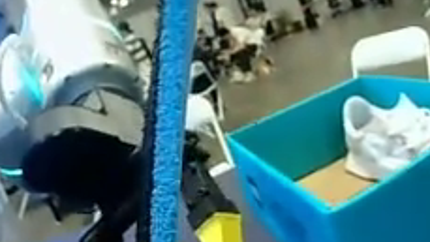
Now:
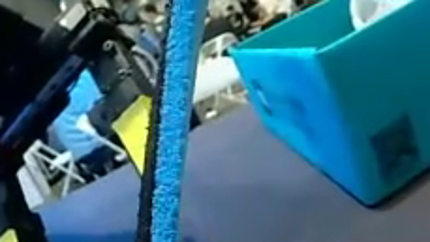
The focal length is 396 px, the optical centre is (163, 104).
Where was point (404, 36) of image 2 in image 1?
[399, 194]
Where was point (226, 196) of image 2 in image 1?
out of view
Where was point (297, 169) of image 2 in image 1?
out of view
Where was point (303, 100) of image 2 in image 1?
[306, 228]
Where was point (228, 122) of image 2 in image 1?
hidden
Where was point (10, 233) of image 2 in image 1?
out of view
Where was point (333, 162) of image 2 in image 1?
out of view
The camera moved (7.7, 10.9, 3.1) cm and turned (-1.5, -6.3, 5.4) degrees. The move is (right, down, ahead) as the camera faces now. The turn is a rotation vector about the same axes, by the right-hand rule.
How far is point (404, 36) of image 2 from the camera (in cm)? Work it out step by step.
In image 1: (399, 194)
Lens distortion: too large to triangulate
Depth by eye ≈ 26.8 cm
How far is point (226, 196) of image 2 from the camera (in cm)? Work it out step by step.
In image 1: out of view, so can't triangulate
Depth by eye ≈ 47.4 cm
